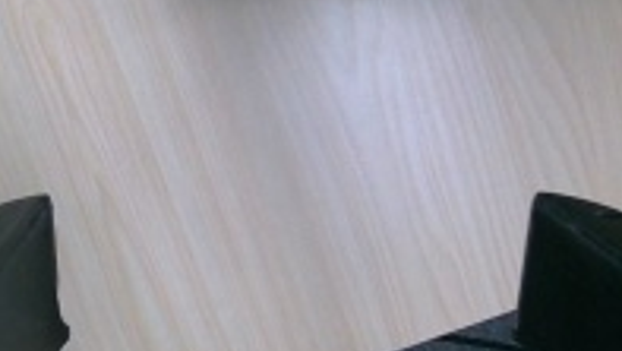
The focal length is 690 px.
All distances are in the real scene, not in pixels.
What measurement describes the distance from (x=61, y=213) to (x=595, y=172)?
1.141 ft

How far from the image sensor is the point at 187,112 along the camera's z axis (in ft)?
1.378

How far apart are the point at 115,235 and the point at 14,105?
0.335ft

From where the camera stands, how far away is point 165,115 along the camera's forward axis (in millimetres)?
418

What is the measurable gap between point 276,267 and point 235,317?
0.147ft

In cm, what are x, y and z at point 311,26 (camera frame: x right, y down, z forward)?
(-0.1, -9.0, 42.1)

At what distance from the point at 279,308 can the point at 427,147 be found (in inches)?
5.65

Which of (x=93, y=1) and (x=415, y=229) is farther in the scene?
(x=415, y=229)

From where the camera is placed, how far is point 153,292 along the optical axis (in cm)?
44.4

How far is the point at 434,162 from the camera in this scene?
454 mm

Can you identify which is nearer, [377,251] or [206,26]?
[206,26]

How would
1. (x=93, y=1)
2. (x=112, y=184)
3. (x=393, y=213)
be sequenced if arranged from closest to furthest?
(x=93, y=1)
(x=112, y=184)
(x=393, y=213)

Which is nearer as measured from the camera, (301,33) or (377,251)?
(301,33)

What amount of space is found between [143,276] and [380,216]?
0.524 feet

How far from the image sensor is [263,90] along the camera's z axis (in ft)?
1.394

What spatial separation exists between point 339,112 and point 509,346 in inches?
38.04

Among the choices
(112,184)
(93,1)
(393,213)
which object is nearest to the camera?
(93,1)

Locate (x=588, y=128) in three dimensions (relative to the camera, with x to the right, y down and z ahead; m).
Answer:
(0.177, -0.030, 0.466)

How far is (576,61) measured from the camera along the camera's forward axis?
1.487ft

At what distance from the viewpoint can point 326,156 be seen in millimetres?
442

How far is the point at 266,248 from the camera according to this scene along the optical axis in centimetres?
45.0

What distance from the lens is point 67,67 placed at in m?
0.401

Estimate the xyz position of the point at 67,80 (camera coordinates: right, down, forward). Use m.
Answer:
(-0.147, -0.058, 0.403)
